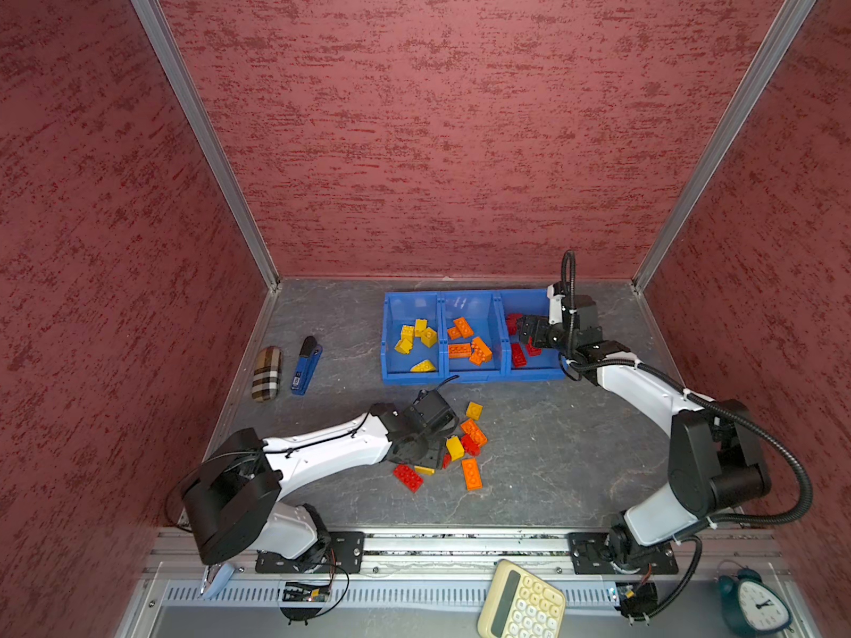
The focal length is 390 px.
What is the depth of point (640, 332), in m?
1.114
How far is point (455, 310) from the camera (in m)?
1.156
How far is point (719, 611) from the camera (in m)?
0.709
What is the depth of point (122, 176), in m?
0.682
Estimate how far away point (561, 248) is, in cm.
116.2
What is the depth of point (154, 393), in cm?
76.6
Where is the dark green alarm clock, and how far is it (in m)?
(751, 606), 0.671 m
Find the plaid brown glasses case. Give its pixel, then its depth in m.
(268, 363), 1.002 m
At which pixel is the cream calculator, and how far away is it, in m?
(518, 602), 0.692 m
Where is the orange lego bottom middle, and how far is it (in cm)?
(471, 470), 85.7 cm
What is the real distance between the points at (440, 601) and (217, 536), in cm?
48.4
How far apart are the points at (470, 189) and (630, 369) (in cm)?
62.6
